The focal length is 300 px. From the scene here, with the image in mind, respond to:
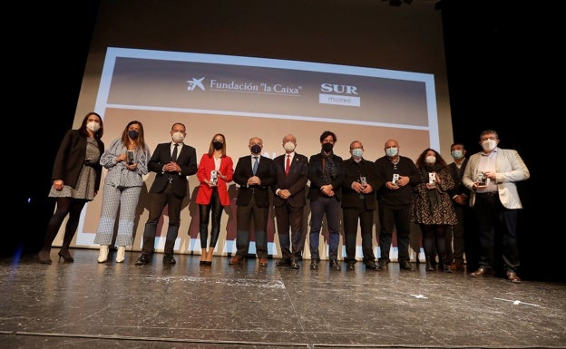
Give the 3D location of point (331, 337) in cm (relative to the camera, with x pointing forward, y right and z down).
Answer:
(129, 21, 69)

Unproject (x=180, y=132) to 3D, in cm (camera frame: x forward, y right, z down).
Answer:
(345, -116, -47)

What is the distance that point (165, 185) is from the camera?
3275 mm

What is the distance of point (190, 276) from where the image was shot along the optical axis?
8.05 ft

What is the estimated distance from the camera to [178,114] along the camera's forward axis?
4426 mm

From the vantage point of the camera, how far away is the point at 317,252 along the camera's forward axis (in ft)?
11.2

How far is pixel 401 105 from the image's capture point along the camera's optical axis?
476 cm

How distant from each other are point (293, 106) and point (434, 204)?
2.37m

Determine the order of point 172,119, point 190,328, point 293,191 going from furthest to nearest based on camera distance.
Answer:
1. point 172,119
2. point 293,191
3. point 190,328

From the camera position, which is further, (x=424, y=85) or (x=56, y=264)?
(x=424, y=85)

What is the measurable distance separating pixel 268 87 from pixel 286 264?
2.65 m

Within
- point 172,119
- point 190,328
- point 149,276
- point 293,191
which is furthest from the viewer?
point 172,119

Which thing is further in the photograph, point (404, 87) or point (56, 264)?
point (404, 87)

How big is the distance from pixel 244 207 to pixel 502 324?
2.55m

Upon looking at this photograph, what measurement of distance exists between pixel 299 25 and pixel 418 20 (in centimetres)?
206

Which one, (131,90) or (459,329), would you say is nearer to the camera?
(459,329)

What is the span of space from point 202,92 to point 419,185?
3.29 m

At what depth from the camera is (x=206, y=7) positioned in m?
4.87

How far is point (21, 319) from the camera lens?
4.28 ft

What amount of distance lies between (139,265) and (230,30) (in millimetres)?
3738

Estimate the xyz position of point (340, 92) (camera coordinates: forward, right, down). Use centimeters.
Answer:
(471, 90, -127)

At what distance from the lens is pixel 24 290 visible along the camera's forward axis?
1774 millimetres

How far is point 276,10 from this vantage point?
498 centimetres
